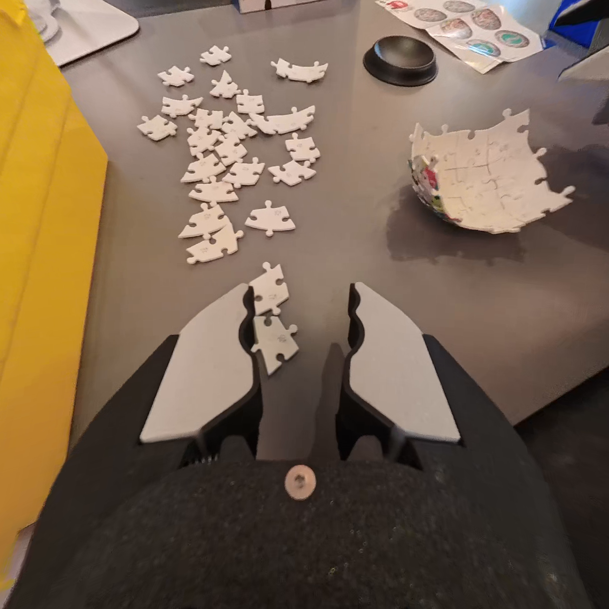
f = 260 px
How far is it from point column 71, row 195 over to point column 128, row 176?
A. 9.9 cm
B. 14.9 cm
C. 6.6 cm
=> C
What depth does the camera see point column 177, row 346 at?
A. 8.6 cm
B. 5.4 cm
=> A
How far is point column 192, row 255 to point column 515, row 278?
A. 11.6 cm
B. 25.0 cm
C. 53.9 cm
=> B
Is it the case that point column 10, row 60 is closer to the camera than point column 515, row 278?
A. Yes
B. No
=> A
